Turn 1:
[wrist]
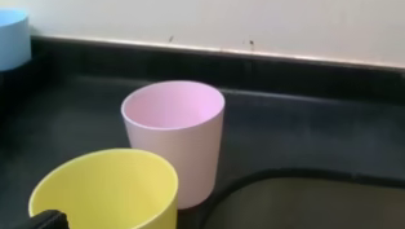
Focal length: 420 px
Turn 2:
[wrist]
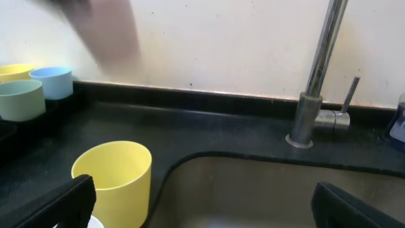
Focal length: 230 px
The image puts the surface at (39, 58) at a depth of 51.8 cm.
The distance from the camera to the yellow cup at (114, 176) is 26.6 cm.
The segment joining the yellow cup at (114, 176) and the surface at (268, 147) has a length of 25.2 cm.
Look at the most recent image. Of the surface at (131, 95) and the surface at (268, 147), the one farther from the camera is the surface at (131, 95).
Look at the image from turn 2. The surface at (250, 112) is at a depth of 48.5 cm.
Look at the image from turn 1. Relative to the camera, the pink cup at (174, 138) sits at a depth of 29.5 cm.
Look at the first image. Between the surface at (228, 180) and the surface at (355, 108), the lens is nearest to the surface at (228, 180).
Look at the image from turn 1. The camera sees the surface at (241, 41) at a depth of 49.1 cm.
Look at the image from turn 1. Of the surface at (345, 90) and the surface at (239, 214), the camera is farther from the surface at (345, 90).
